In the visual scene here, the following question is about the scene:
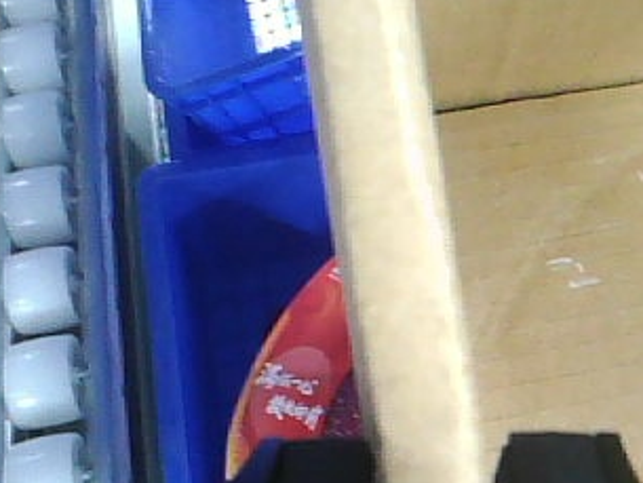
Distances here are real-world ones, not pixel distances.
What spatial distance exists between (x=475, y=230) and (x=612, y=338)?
0.172ft

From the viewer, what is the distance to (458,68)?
301 millimetres

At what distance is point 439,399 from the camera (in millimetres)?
97

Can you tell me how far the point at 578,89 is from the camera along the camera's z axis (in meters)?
0.33

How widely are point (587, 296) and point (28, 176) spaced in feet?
0.82

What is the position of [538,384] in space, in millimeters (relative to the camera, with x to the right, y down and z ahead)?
(63, 42, 299)

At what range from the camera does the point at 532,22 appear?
282mm

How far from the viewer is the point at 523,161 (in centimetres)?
32.2

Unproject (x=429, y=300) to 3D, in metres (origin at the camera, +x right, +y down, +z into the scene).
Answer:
(0.010, 0.006, 0.099)

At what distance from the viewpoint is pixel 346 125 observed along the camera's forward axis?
0.10 metres

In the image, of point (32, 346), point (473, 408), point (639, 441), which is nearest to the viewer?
point (473, 408)

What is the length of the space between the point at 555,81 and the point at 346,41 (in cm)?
22.7

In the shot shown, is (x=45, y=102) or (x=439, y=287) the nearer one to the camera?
(x=439, y=287)

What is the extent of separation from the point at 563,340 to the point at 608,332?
1.3cm

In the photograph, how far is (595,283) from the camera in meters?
0.31

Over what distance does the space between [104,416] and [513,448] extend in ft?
1.06

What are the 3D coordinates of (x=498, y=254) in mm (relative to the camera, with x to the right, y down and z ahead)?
(54, 4, 315)

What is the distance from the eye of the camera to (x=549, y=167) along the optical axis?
0.32 meters

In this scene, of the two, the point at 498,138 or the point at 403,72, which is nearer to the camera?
the point at 403,72

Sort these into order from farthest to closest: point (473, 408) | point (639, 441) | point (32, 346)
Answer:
1. point (32, 346)
2. point (639, 441)
3. point (473, 408)

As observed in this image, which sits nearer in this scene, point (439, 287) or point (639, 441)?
point (439, 287)

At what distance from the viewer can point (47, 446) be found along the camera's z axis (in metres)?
0.40

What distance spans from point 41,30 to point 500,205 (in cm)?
26.5
